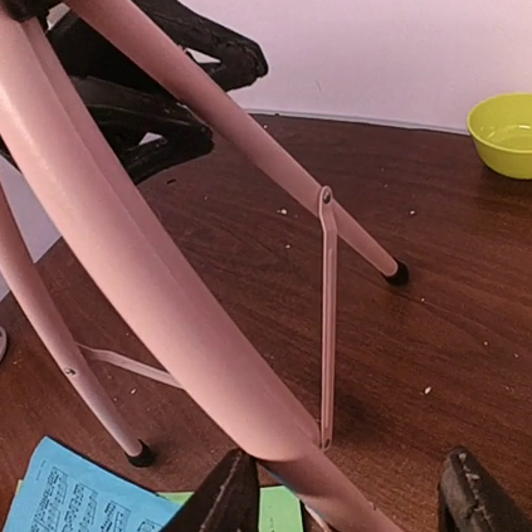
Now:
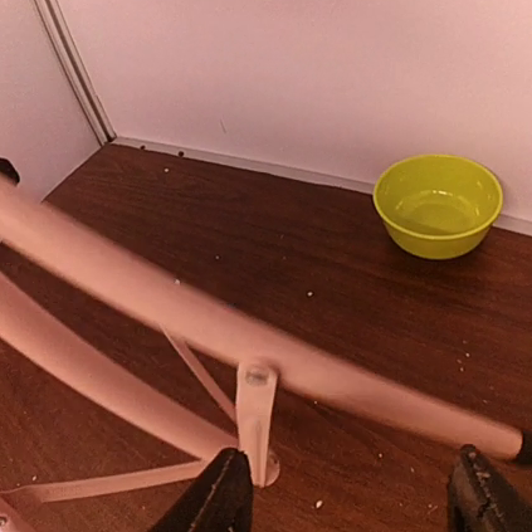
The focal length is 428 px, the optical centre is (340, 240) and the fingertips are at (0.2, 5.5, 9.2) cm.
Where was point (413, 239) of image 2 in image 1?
[501, 154]
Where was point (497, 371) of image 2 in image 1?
out of view
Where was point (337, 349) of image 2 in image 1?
[441, 255]
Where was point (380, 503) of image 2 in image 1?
[487, 387]
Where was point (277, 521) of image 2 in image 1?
[386, 408]
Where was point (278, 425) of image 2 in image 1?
[388, 321]
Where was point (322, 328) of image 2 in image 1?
[425, 239]
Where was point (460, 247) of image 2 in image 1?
out of view
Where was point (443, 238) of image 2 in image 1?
[527, 152]
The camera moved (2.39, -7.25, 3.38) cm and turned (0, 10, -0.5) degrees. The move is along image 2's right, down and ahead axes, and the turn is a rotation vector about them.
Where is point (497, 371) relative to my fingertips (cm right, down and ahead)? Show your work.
Match in image 1: out of view, so can't triangulate
Depth ≈ 29.4 cm
Right of the camera ≈ 11.7 cm
Down from the camera ≈ 9.8 cm
From the fingertips = (right, down, depth) - fingertips = (11.7, 9.8, 29.4) - (0.2, 5.5, 9.2) = (11.5, 4.3, 20.2) cm
If I closed now, would that point be between the fingertips? no
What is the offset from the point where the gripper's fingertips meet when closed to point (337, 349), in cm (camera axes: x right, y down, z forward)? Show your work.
Match in image 1: (441, 255)
Lens distortion: small
Corrected for the turn = (441, 255) rotated by (0, -10, 0.5) degrees = (364, 255)
Shift in y = 255 - 349 = -94 px
Pixels from centre = 255 - 240 = 15 px
Depth = (focal length * move down - pixels from centre * move ahead) / shift = (428 * (-7.25) - 15 * 3.38) / (-94) = (-3103 - 50.7) / (-94) = -3153.7 / (-94) = 33.5 cm
Right of the camera ≈ -0.3 cm
Down from the camera ≈ 8.7 cm
From the fingertips = (right, down, depth) - fingertips = (-0.3, 8.7, 33.5) - (0.2, 5.5, 9.2) = (-0.5, 3.2, 24.3) cm
If I closed now, would that point be between the fingertips? no
